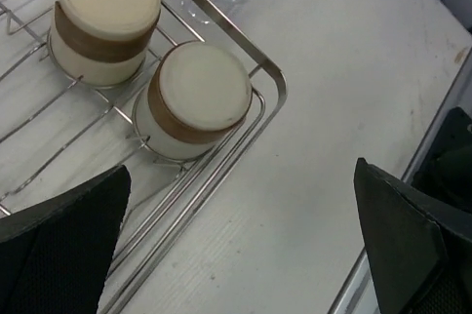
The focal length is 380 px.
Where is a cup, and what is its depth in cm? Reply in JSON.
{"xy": [196, 98], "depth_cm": 25.2}
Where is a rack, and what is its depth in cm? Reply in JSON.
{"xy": [29, 131], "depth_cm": 30.3}
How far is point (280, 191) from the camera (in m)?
0.38
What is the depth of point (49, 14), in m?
0.33
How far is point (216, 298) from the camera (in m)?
0.33
